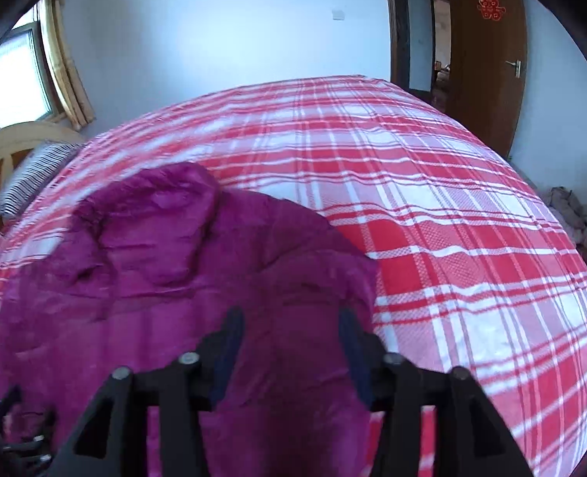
**Give me the range from the camera to the spot at pixel (422,350). Use inches.**
5.6 inches

**Camera distance of the spot at pixel (387,175), in inches?**
11.7 inches

**From where the camera sits, does the spot at pixel (407,76) lie nearer than the spot at pixel (260,50)?**
nope

**If I'm looking through this camera, how far away is the spot at pixel (355,288), in inches?**
6.5 inches

**Taking depth into account, what's the distance between the spot at pixel (136,77) and the spot at pixel (407,76), in inches?**
143.4 inches

**What is the Euclidean distance between the spot at pixel (260,50) and the spot at pixel (355,288), in inches?**
81.1 inches

**Can you tell me which is farther away, the spot at pixel (455,138) or the spot at pixel (136,77)?**
the spot at pixel (136,77)

